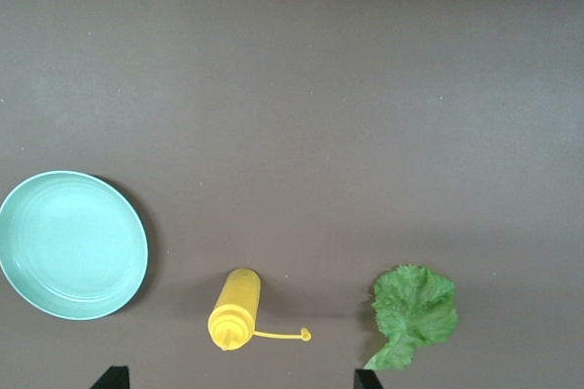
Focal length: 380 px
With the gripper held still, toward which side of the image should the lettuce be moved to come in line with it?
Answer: left
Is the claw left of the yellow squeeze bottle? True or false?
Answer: false
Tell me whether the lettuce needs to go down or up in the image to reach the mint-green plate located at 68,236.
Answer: up
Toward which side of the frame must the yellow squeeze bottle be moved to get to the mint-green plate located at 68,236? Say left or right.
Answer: left
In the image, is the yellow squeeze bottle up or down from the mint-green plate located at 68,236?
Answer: down
